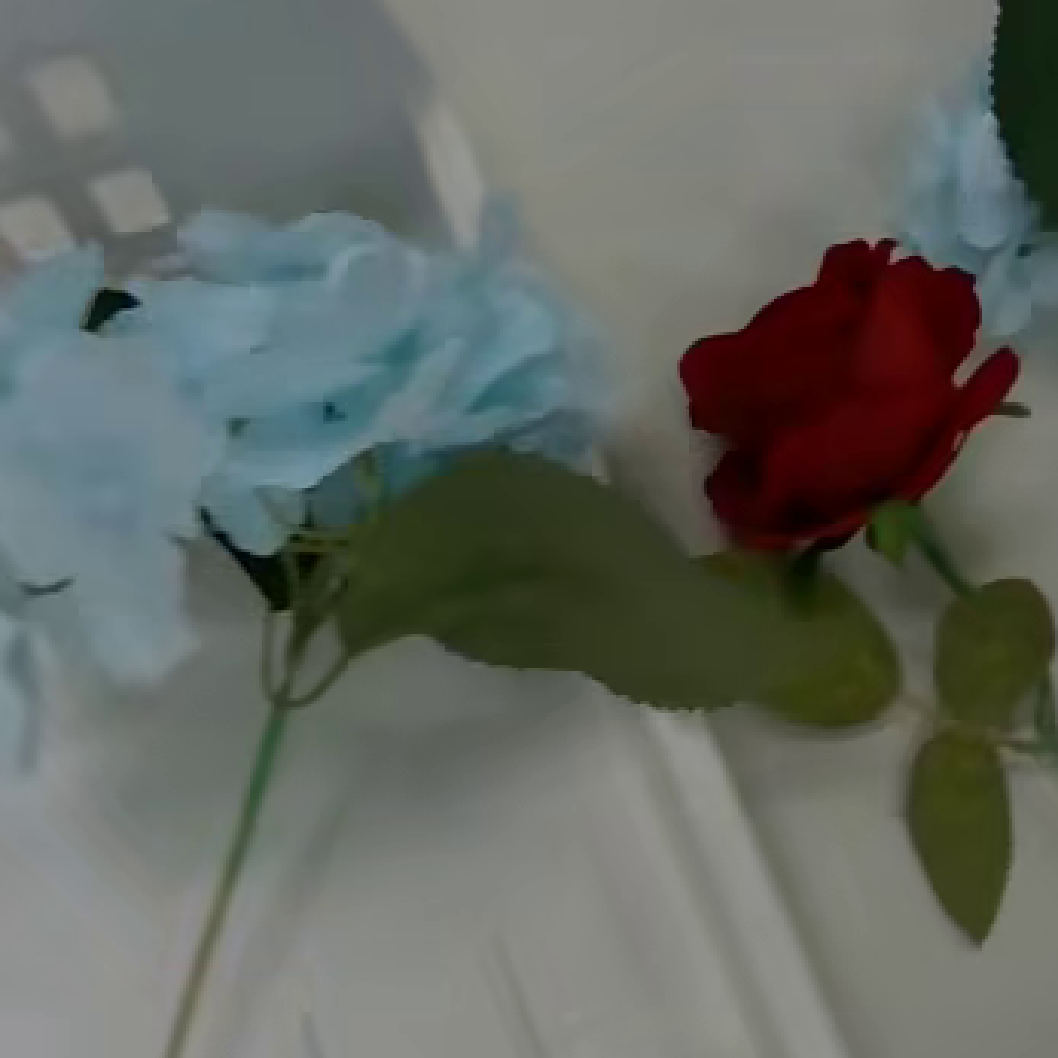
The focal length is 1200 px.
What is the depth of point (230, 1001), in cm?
30.1
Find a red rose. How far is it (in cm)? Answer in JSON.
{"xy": [839, 397], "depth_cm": 29.3}
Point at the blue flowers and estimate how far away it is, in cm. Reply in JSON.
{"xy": [230, 397], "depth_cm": 22.1}
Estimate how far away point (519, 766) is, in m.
0.32
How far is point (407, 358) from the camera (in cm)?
24.4
